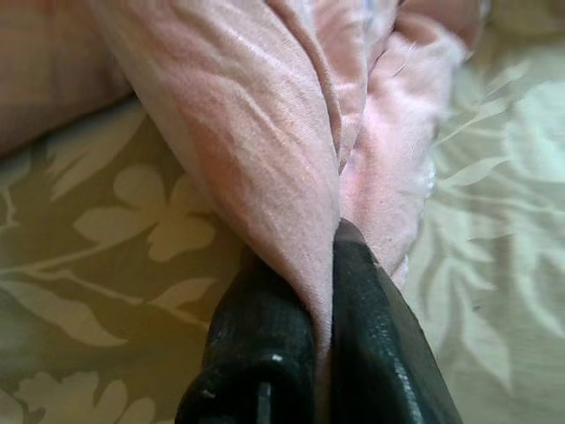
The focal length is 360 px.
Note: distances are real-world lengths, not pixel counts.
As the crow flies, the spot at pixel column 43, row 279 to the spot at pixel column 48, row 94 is 64 mm.
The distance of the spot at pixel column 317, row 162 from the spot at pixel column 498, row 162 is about 159 mm.
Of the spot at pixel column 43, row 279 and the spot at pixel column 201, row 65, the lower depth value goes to the spot at pixel column 201, row 65.
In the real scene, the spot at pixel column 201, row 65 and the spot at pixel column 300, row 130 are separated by 21 mm, point to point.
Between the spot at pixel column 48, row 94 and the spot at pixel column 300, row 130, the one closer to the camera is the spot at pixel column 300, row 130.
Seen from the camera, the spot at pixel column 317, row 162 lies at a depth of 66 mm.
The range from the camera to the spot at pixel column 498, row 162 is 182 mm.
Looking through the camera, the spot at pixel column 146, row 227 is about 129 mm away.
